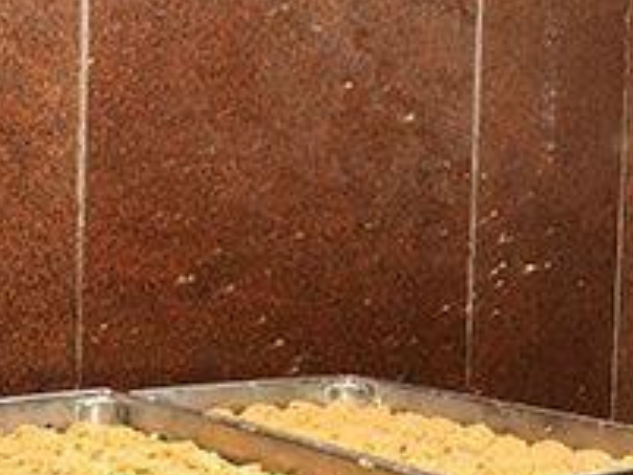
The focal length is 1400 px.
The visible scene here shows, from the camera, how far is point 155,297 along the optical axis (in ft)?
9.35

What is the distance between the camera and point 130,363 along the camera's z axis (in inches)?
111

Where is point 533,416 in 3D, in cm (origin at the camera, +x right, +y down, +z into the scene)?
(42, 35, 266)

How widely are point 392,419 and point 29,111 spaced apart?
0.89 m

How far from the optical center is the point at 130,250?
2.80 meters

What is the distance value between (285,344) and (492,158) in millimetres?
782

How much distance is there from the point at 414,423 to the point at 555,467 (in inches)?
15.1

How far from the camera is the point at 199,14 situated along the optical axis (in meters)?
2.88

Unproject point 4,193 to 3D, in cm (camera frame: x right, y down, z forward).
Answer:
(-57, -8, 264)

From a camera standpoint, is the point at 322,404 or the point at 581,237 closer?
the point at 322,404

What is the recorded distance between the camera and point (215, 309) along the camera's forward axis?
2.94 meters

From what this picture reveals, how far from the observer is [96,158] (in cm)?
274

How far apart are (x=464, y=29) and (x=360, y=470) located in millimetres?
1587

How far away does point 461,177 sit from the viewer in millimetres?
3398

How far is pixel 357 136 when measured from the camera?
317 centimetres

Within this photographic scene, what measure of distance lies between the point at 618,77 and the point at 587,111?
16 cm

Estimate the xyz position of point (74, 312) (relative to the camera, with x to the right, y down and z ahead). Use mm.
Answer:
(-459, 146, 2730)

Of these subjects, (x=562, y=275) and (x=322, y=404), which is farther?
(x=562, y=275)

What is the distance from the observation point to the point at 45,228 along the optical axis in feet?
8.82

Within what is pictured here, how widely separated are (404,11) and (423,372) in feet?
2.80
